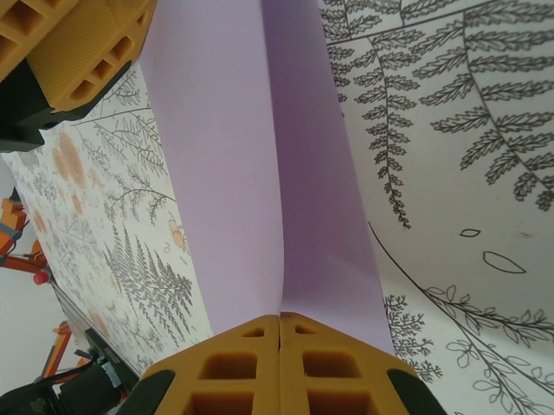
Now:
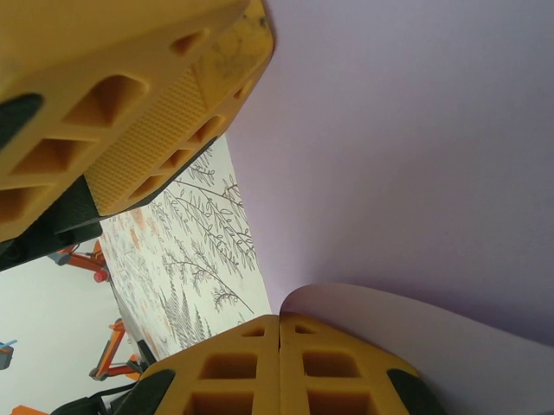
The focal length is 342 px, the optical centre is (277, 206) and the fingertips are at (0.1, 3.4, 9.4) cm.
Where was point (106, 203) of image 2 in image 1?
[53, 95]
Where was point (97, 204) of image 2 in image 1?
[45, 94]
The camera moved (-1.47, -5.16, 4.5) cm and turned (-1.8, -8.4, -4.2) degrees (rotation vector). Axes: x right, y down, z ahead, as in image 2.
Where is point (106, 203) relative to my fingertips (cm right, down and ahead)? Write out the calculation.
Match in image 1: (53, 95)
Lens distortion: small
With the camera's turn undone = (53, 95) rotated by (1.8, 8.4, 4.2) degrees = (125, 79)
Disparity in y = 79 - 203 = -124 px
Pixels from centre = 79 - 206 = -127 px
Depth = (focal length × move down - pixels from centre × move ahead) / disparity = (342 × (-5.16) - (-127) × 4.5) / (-124) = (-1764.72 - (-571.5)) / (-124) = -1193.22 / (-124) = 9.6 cm
Right of the camera = (x - centre x) × depth / focal length = (106 - 277) × 9.6 / 342 = -4.8 cm
Down from the camera = (y - centre y) × depth / focal length = (203 - 206) × 9.6 / 342 = -0.1 cm
From the fingertips = (right, down, depth) - fingertips = (-4.8, -0.1, 9.6) - (0.1, 3.4, 9.4) = (-4.9, -3.5, 0.2) cm
Is that point where the fingertips would close? no
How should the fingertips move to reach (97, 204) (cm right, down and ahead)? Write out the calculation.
Match in image 1: (45, 94)
Lens distortion: small
With the camera's turn undone = (45, 94) rotated by (1.8, 8.4, 4.2) degrees = (118, 78)
Disparity in y = 78 - 204 = -126 px
Pixels from centre = 78 - 206 = -128 px
Depth = (focal length × move down - pixels from centre × move ahead) / disparity = (342 × (-5.16) - (-128) × 4.5) / (-126) = (-1764.72 - (-576)) / (-126) = -1188.72 / (-126) = 9.4 cm
Right of the camera = (x - centre x) × depth / focal length = (97 - 277) × 9.4 / 342 = -4.9 cm
Down from the camera = (y - centre y) × depth / focal length = (204 - 206) × 9.4 / 342 = -0.1 cm
From the fingertips = (right, down, depth) - fingertips = (-4.9, -0.1, 9.4) - (0.1, 3.4, 9.4) = (-5.0, -3.5, 0.0) cm
Is that point where the fingertips would close? no
